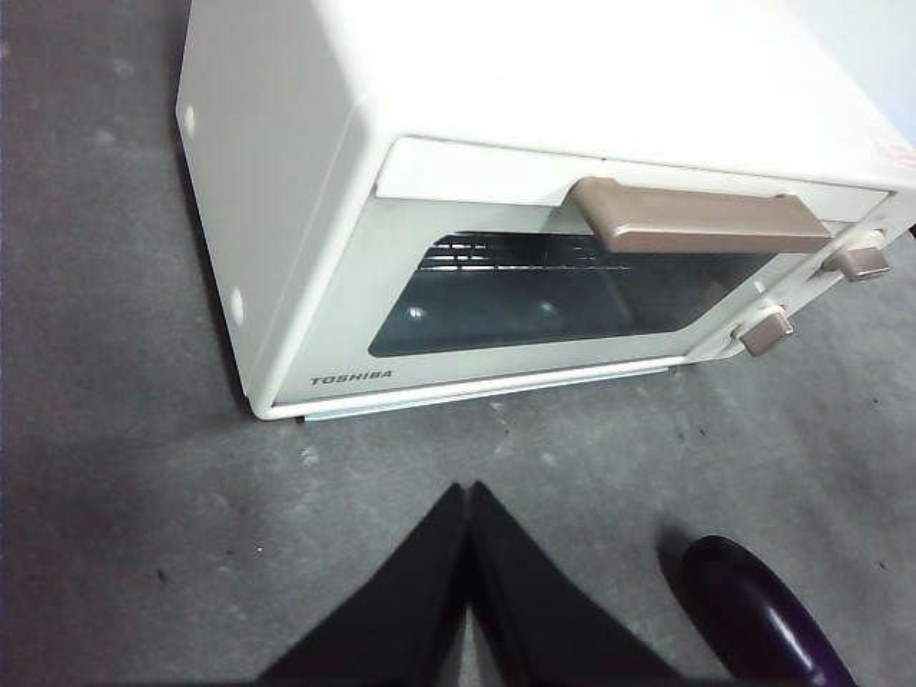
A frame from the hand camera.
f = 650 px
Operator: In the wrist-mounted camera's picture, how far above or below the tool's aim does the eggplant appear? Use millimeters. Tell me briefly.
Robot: Go 190mm down.
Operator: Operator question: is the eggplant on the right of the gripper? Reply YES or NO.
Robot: YES
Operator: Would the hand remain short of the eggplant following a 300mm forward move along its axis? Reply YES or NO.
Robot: NO
